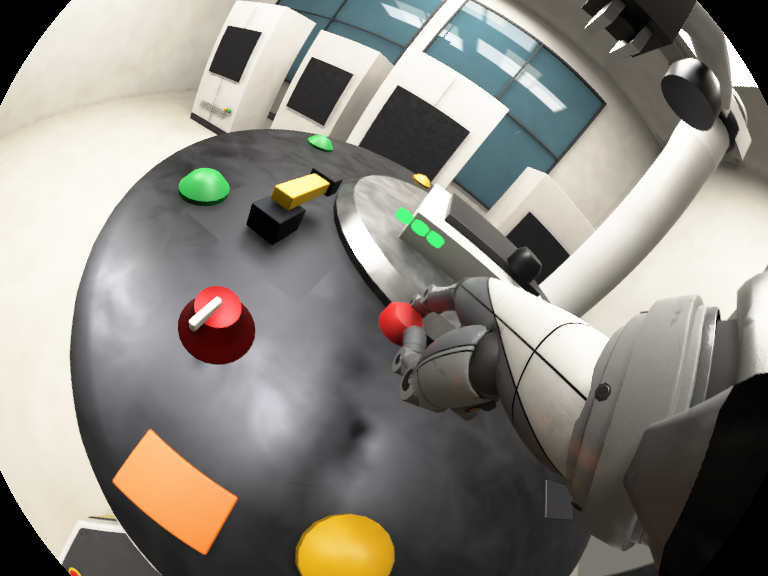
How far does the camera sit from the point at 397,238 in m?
0.36

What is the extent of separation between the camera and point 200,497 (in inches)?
3.37

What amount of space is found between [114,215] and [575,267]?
1.34 meters

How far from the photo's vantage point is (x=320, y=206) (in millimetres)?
367

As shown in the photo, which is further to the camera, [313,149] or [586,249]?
[586,249]

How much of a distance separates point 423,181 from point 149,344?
2.722 ft

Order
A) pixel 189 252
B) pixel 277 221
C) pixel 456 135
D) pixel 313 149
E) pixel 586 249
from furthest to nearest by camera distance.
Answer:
pixel 456 135
pixel 586 249
pixel 313 149
pixel 277 221
pixel 189 252

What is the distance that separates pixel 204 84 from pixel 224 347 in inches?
135.35

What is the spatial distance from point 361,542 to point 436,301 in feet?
0.55

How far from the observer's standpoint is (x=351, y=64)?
1671 millimetres

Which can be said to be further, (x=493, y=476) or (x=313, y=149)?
(x=313, y=149)

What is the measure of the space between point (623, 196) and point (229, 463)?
4.20m

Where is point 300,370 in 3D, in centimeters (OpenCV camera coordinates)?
(-6.7, 6.6, 19.0)

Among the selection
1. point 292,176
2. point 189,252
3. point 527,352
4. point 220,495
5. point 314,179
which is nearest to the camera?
point 527,352

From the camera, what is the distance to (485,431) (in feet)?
0.81

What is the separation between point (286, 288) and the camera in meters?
0.24

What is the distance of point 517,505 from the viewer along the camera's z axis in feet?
0.62

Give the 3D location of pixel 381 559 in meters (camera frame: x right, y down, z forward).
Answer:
(-0.002, 0.169, 0.095)

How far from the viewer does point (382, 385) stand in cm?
22.3

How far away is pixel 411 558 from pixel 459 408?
0.463ft

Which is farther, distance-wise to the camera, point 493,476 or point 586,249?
point 586,249

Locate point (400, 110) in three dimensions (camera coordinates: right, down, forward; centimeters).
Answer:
(11.8, -127.4, 153.4)

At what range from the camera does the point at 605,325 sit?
180.9 cm
